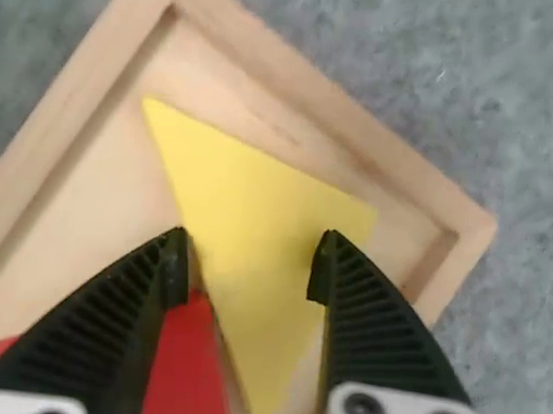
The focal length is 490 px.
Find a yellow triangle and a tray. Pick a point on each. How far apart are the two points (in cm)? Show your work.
Yellow triangle: pixel (243, 188), depth ~ 12.8 cm
Tray: pixel (71, 113), depth ~ 11.8 cm
Offset in the image plane ~ 4.6 cm
Depth offset = 12.8 - 11.8 = 1.0 cm
Distance = sqrt(offset in the image plane**2 + depth offset**2) = sqrt(4.6**2 + 1.0**2) = 4.7 cm
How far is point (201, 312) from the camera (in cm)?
13.3
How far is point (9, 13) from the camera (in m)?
0.115
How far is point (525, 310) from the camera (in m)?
0.172
